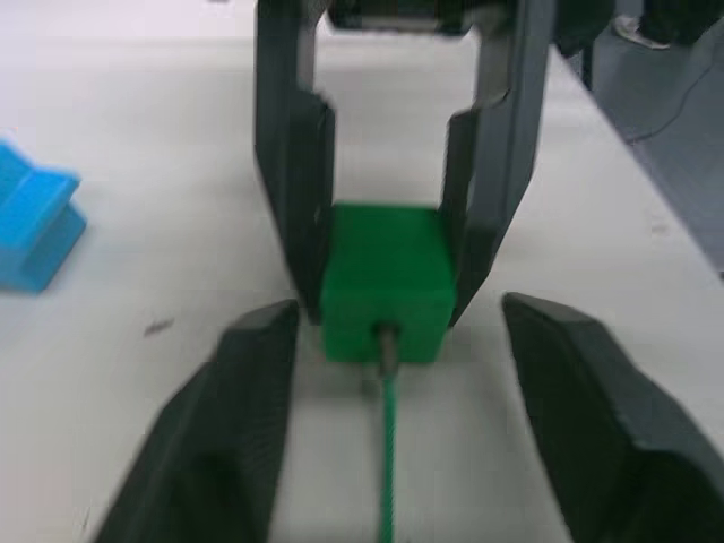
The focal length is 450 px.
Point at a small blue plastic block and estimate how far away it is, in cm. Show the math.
Location: (41, 226)
Opposite edges: (42, 169), (42, 289)
Span in pixels = 289 - 169 = 120 px
Real span ≈ 3.3 cm
Distance from the camera = focal length * real span / span in pixels = 450 * 3.3 / 120 = 12.4 cm
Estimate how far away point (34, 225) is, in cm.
11.3
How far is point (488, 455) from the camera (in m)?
0.094
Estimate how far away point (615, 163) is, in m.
0.169
